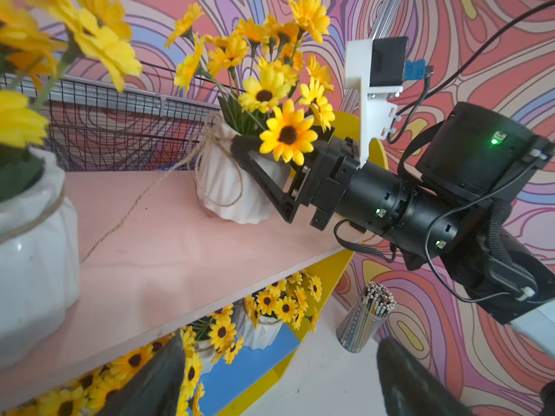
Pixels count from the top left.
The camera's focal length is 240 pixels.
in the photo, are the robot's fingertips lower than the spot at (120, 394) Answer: no
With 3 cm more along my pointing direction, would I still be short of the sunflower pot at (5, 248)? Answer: no
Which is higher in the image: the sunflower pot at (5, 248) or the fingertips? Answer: the sunflower pot at (5, 248)
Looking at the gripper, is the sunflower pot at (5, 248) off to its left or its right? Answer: left
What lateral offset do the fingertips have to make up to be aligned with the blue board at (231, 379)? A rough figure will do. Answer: 8 cm to the left
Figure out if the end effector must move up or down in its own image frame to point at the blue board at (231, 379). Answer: down
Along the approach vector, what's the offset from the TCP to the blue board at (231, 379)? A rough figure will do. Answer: 17 cm
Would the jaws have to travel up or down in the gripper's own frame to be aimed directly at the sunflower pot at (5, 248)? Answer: up
